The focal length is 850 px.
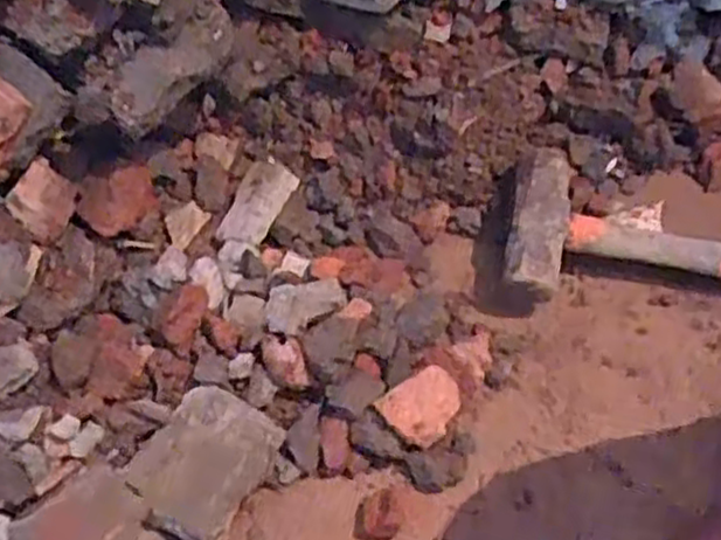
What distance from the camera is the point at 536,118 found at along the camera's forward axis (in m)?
0.711

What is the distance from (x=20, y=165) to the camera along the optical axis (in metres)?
0.571

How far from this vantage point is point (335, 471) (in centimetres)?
57.6

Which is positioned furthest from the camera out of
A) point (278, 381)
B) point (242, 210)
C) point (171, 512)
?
point (242, 210)

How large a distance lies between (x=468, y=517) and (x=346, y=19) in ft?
1.247

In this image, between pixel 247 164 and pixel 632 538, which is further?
pixel 247 164

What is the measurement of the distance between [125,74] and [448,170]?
25.6 centimetres

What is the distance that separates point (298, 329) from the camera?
1.959 ft

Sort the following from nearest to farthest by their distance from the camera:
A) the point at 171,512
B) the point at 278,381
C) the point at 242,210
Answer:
1. the point at 171,512
2. the point at 278,381
3. the point at 242,210

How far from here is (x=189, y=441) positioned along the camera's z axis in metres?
0.544

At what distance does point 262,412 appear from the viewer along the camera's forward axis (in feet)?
1.937

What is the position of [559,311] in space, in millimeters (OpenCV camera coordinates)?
(153, 32, 655)

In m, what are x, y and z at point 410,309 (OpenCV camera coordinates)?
(0.037, 0.029, 0.636)

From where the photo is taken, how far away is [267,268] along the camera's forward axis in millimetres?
647

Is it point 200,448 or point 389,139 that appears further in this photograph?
point 389,139

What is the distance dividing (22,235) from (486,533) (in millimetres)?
371

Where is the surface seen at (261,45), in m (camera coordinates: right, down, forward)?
(-0.076, -0.172, 0.652)

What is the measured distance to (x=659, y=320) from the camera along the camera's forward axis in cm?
65.2

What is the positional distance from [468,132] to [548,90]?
0.264 ft

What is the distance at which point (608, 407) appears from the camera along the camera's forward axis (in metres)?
0.611

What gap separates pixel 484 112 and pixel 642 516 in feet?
1.076

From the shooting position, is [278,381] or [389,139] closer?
[278,381]

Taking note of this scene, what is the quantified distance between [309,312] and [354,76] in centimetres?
20.0
